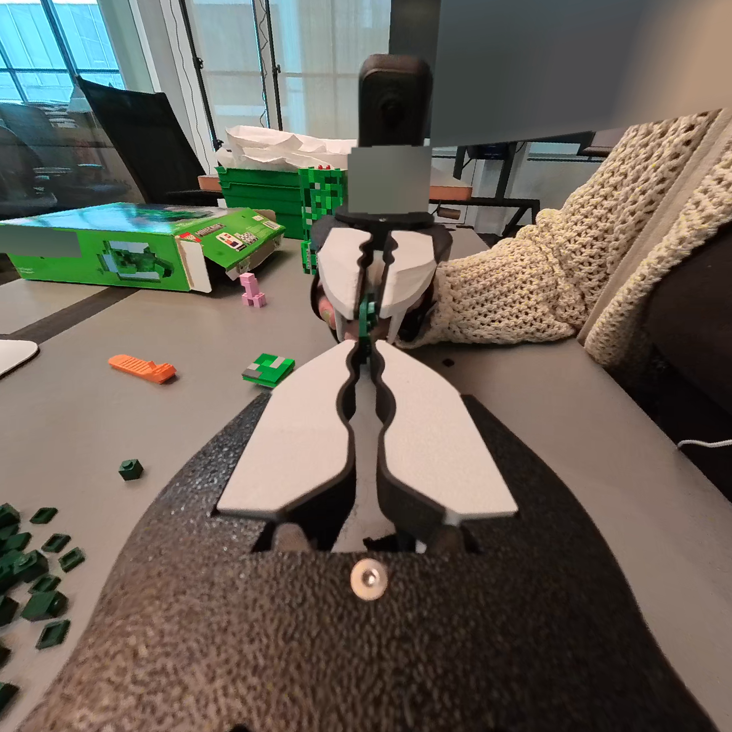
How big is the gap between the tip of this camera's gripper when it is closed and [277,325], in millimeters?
242

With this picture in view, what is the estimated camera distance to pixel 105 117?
1.023 meters

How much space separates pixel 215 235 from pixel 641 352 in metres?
0.519

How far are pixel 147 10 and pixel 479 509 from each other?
4869 millimetres

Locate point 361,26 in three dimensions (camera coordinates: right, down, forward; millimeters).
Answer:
(-44, -3393, 3073)

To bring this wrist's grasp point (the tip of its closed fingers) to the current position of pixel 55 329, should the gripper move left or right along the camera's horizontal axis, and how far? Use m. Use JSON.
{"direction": "left", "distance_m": 0.343}

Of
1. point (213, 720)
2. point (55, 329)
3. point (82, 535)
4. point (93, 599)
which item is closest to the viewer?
point (213, 720)

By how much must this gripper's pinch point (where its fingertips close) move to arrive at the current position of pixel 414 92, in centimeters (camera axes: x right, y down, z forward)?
(2.9, -15.4, 3.9)

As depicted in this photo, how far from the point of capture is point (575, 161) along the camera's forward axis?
3.336 metres

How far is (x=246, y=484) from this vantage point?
68 mm

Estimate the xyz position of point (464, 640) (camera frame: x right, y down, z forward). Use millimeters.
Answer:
(14, 39, 43)

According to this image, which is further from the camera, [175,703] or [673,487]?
[673,487]

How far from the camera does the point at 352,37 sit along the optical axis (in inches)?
123.07

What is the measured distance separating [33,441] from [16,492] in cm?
4.5

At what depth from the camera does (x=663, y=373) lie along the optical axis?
0.258 meters

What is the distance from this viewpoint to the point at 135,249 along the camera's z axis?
1.306ft

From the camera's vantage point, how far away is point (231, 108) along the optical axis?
3513 mm

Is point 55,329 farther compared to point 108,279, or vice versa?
point 108,279

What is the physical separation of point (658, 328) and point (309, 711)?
291 mm

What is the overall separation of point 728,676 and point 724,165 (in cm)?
25.6

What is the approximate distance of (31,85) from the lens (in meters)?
3.379

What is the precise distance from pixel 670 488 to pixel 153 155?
65.43 inches

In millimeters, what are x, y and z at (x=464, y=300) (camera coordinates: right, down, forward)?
(97, -65, 303)

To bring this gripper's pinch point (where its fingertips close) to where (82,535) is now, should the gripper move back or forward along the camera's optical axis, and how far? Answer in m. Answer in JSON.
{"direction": "forward", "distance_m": 0.019}

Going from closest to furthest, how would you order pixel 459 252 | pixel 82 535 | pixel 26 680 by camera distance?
pixel 26 680 → pixel 82 535 → pixel 459 252

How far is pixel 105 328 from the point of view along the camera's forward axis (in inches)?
13.44

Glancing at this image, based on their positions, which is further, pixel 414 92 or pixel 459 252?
pixel 459 252
